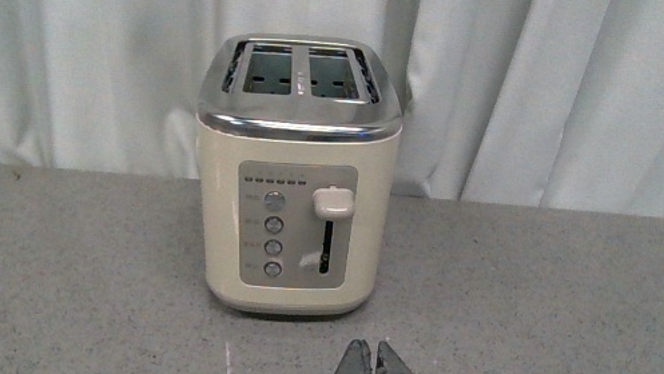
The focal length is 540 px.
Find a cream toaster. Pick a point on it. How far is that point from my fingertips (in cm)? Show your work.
Where the fingertips would meet: pixel (366, 358), depth ≈ 10.2 cm
Cream toaster: pixel (293, 120), depth ≈ 36.2 cm
Ahead = object depth − fingertip depth = 36.2 − 10.2 = 26.0 cm
Right of the fingertips ≈ -2.3 cm
Down from the fingertips ≈ -11.4 cm
Straight-line distance = √(ahead² + right² + down²) = √(26.0² + (-2.3)² + (-11.4)²) = 28.5 cm
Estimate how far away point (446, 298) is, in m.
0.513
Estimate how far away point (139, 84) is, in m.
0.612
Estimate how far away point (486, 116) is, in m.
0.622
